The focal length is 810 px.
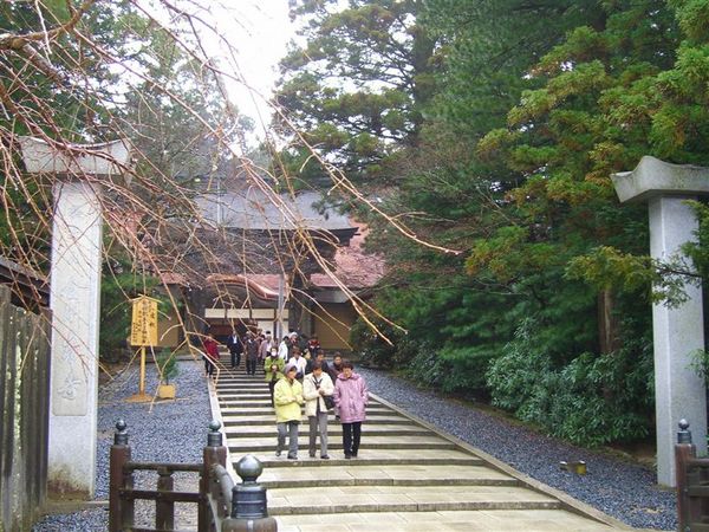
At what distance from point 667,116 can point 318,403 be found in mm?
6466

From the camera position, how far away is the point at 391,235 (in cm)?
1719

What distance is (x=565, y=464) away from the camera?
12.3 metres

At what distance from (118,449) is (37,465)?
4.61ft

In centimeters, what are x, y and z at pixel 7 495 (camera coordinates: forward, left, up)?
(689, 294, -195)

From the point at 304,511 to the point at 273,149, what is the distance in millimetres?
6980

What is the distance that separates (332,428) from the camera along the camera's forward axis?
50.9ft

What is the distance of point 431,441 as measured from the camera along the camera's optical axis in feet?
48.2

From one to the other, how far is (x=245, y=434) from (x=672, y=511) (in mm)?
7436

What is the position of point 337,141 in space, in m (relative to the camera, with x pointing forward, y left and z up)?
(21.06, 0.44, 3.24)

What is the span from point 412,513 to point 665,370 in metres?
3.99

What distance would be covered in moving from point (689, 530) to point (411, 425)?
8.44m

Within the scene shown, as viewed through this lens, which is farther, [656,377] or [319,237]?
[656,377]

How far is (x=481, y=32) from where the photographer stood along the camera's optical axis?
1462cm

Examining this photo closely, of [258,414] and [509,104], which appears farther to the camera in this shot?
[258,414]

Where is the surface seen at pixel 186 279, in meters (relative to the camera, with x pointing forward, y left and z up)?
(4.94, 1.03, -0.08)

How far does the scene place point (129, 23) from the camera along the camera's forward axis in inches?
194

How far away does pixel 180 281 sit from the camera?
5.61 m

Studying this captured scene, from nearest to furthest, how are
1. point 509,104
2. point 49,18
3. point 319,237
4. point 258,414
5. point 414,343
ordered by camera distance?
point 319,237
point 49,18
point 509,104
point 258,414
point 414,343

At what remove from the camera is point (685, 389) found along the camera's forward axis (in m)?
11.0

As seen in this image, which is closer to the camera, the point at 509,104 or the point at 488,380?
the point at 509,104

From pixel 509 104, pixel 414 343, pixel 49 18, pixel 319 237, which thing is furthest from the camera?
pixel 414 343

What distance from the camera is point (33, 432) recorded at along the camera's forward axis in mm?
8211
